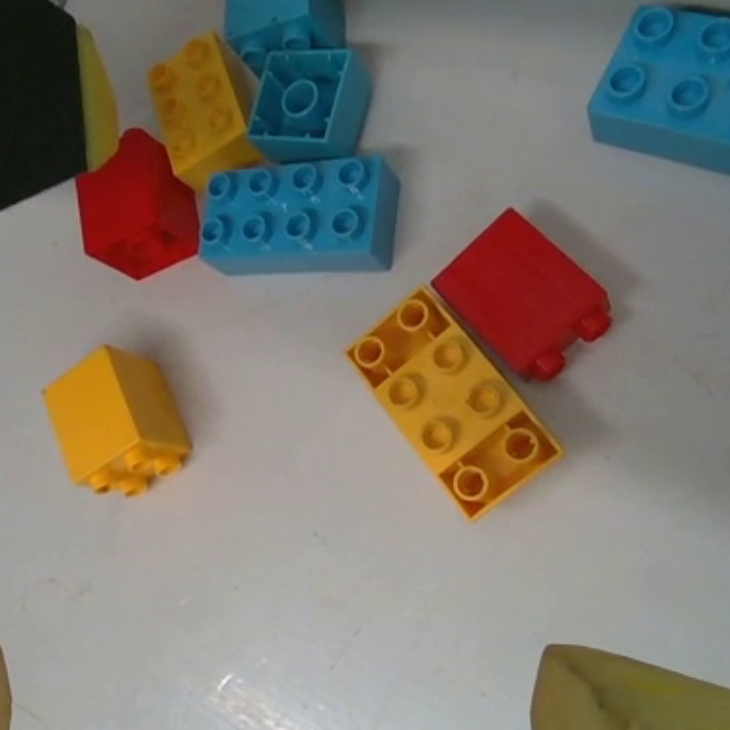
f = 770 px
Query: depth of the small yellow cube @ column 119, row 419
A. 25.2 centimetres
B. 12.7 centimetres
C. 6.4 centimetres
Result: A
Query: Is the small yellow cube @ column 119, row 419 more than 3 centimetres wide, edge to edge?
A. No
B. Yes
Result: B
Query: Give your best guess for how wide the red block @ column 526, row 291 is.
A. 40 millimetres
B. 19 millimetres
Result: A
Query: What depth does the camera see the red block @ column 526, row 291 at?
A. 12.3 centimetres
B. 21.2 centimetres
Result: B
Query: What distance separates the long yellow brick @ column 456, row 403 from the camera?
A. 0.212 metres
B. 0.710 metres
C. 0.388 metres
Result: A
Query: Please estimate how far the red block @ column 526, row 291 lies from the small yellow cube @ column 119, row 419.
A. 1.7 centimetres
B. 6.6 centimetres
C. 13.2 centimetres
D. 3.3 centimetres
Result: C
